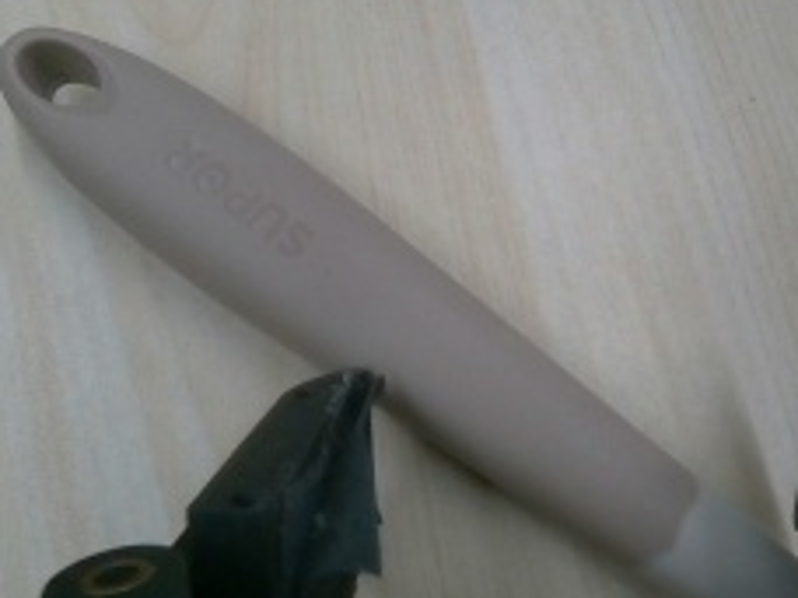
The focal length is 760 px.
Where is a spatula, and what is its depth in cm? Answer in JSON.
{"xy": [372, 302], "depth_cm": 10.3}
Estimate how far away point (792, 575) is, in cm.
9.4
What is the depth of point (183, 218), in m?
0.105
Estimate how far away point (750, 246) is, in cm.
12.5
